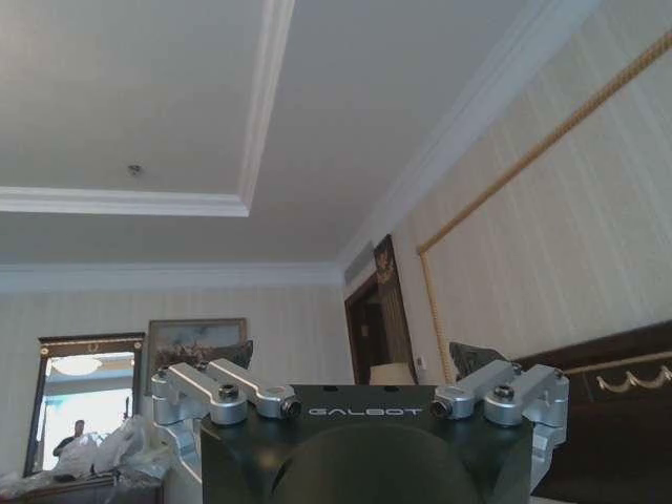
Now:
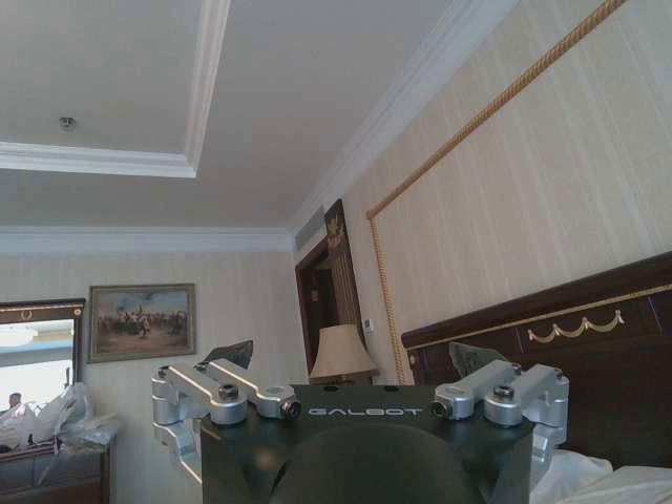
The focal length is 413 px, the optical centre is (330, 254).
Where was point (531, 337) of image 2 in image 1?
[602, 385]
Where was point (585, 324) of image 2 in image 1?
[665, 374]
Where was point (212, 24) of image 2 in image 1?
[266, 76]
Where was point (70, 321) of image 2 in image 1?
[131, 354]
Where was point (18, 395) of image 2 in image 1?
[82, 422]
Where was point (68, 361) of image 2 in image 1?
[128, 392]
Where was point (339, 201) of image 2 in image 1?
[388, 236]
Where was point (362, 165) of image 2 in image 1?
[411, 200]
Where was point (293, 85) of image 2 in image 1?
[342, 127]
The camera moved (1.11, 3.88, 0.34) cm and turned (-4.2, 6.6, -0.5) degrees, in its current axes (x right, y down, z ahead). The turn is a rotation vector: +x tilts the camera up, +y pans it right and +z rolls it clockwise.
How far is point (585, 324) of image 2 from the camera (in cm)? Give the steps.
Match in image 1: (665, 374)
Lens distortion: small
Corrected for the turn = (665, 374) rotated by (4.2, -6.6, 0.5) degrees = (587, 336)
Disparity in y = 336 − 324 = 12 px
Pixels from centre = 336 − 254 = 82 px
Depth = (focal length × move down − pixels from centre × move ahead) ÷ disparity = (413 × 3.88 − 82 × 0.34) ÷ 12 = (1602.44 − 27.88) ÷ 12 = 1574.56 ÷ 12 = 131.2 cm
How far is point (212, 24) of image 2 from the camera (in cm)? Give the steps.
Match in image 1: (266, 76)
Lens distortion: small
Corrected for the turn = (266, 76) rotated by (4.2, -6.6, 0.5) degrees = (215, 33)
Disparity in y = 33 − 24 = 9 px, too small to triangulate
Estimated depth ≈ 181.3 cm
